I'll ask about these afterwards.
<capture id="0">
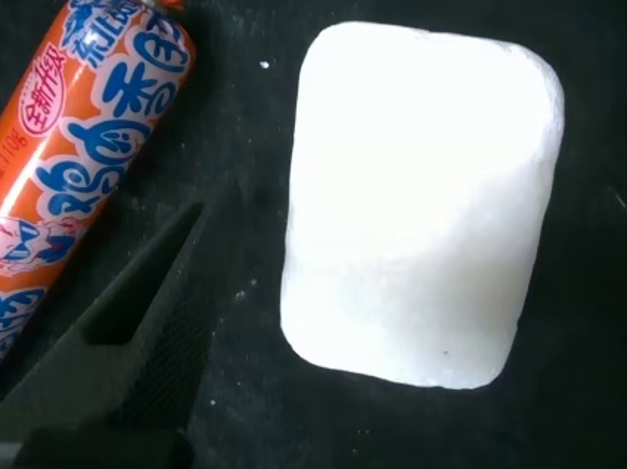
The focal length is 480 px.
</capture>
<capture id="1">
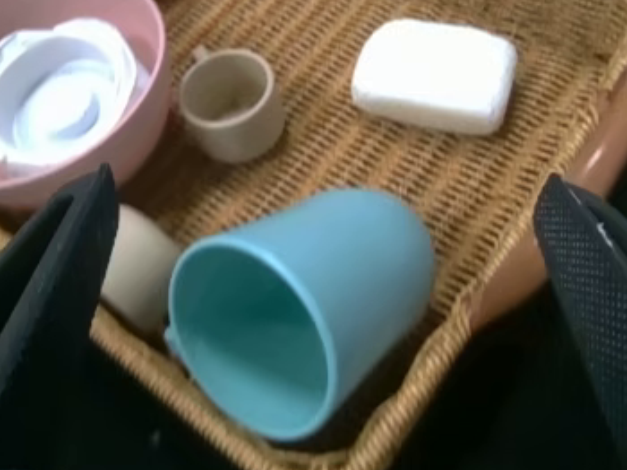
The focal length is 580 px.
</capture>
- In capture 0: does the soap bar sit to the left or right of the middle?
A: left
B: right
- B
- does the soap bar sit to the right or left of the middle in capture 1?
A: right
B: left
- A
